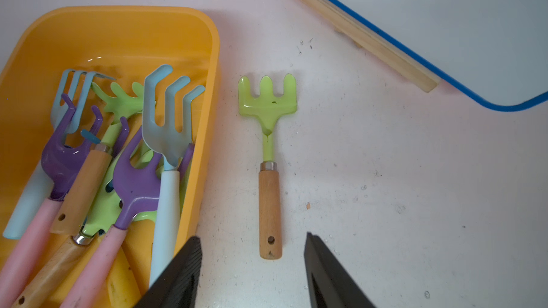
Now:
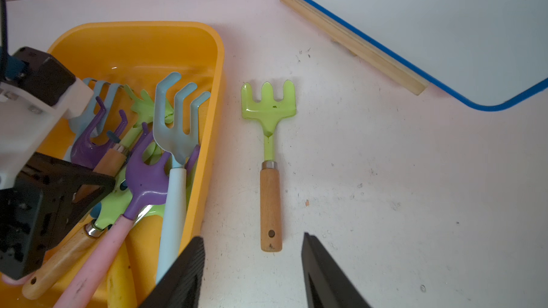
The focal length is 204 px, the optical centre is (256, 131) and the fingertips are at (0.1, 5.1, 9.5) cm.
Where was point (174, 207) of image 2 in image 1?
[167, 212]
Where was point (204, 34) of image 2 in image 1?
[198, 22]
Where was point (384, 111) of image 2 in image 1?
[390, 109]
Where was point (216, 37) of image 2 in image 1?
[211, 25]
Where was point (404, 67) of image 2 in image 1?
[414, 62]
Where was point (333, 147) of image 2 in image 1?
[335, 146]
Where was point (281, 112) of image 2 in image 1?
[281, 108]
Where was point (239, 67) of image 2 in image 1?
[236, 59]
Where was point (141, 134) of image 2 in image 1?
[121, 130]
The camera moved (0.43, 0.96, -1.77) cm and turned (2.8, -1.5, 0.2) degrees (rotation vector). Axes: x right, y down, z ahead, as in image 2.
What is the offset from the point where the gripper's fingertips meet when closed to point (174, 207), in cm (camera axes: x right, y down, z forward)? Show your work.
Same point in image 1: (167, 212)
Lens distortion: small
Without the rotation = (167, 212) rotated by (-2.8, 1.5, -0.2) degrees = (172, 223)
Parallax in y = 223 − 207 = 16 px
Pixels from centre = 223 − 131 = 92 px
Depth = (focal length × move down − pixels from centre × move ahead) / parallax = (204 × 0.96 − 92 × (-1.77)) / 16 = (195.84 − (-162.84)) / 16 = 358.68 / 16 = 22.4 cm
Right of the camera ≈ -8.9 cm
Down from the camera ≈ 7.8 cm
Offset = (right, down, depth) − fingertips = (-8.9, 7.8, 22.4) − (0.1, 5.1, 9.5) = (-9.0, 2.7, 12.9) cm
Between the fingers? no
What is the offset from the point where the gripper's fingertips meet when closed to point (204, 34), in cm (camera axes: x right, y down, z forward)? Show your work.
Same point in image 1: (198, 22)
Lens distortion: small
Without the rotation = (198, 22) rotated by (-2.8, 1.5, -0.2) degrees = (205, 35)
Parallax in x = 205 − 204 = 1 px, too small to triangulate
Estimated depth ≈ 25.3 cm
Right of the camera ≈ -6.3 cm
Down from the camera ≈ -11.2 cm
Offset = (right, down, depth) − fingertips = (-6.3, -11.2, 25.3) − (0.1, 5.1, 9.5) = (-6.4, -16.3, 15.8) cm
Between the fingers? no
